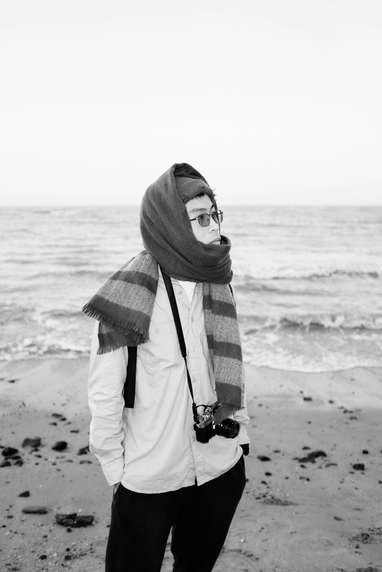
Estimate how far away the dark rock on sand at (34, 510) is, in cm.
321.3
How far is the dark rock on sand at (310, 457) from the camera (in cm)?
408.6
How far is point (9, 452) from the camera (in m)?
3.98
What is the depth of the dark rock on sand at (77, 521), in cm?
312.9
